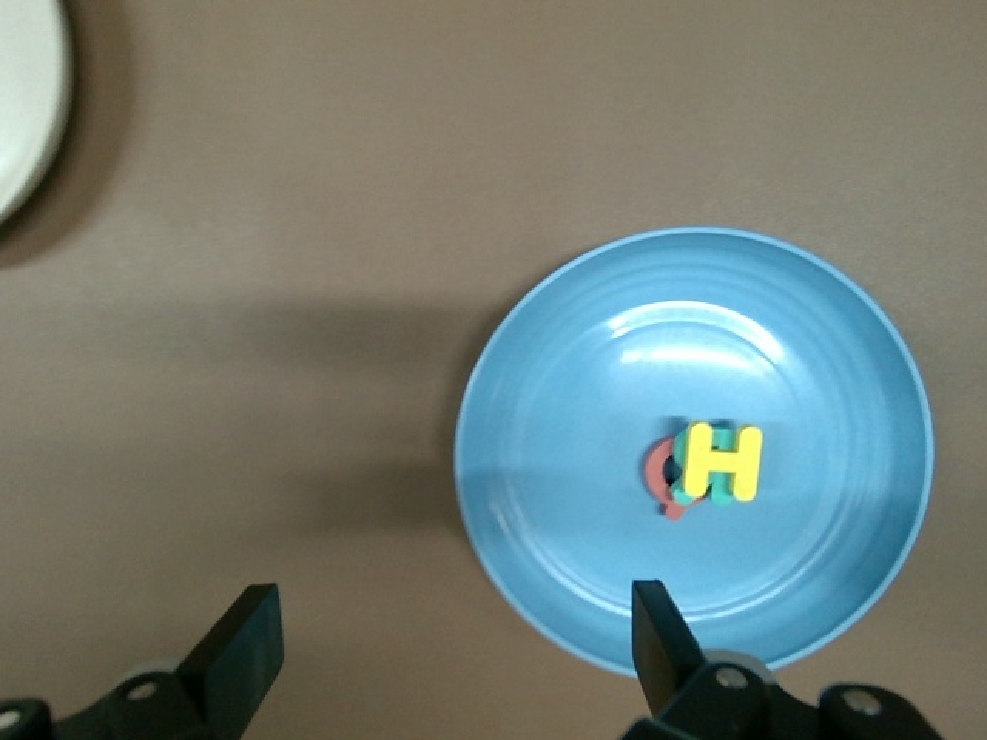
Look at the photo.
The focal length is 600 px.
Suppose the blue plate @ 833,356 gets nudged to the left in the picture; would it end up more centred?
Answer: yes
Would the part of the blue plate @ 833,356 survive a crop that discards the left half of the image?
Answer: yes
